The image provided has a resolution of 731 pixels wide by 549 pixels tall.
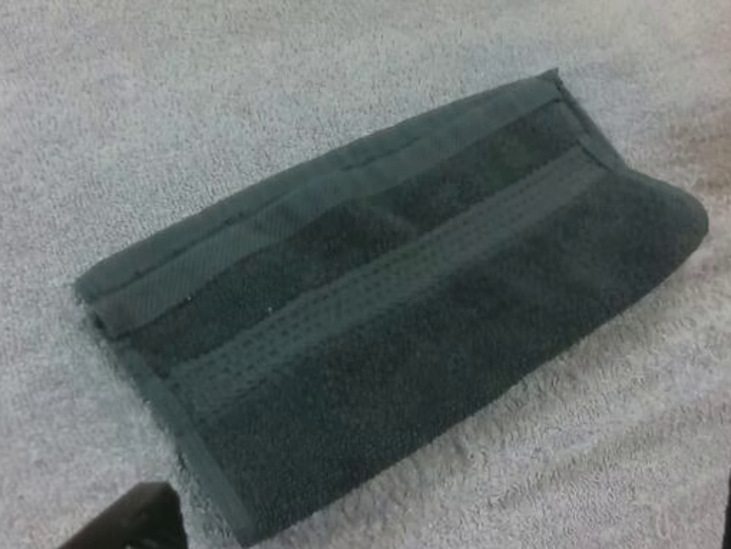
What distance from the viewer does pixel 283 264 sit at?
1.247ft

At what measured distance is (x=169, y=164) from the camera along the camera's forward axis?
41.0cm

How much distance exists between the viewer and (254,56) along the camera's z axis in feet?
1.496

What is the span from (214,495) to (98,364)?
0.072 metres

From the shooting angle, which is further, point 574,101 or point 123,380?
point 574,101

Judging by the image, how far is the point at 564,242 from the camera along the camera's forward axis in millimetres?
422

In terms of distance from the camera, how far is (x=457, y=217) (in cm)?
41.5

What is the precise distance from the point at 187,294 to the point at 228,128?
102 mm

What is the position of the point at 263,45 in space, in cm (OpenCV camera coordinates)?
(-5.2, -11.8, 46.1)

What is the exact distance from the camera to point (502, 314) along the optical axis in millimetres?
395

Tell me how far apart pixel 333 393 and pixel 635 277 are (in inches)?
6.63

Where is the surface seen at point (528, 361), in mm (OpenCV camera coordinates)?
(73, 39, 390)

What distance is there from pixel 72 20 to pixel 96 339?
0.172 meters

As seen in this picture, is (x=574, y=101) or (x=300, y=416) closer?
(x=300, y=416)

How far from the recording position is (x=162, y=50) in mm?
443

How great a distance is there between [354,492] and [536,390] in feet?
0.329

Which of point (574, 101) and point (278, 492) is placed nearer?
point (278, 492)

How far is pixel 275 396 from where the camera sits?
34.9cm

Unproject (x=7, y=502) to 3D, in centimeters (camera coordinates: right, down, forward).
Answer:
(-12.8, 8.2, 32.0)

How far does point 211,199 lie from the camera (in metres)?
0.406

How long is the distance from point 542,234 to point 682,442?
0.387ft
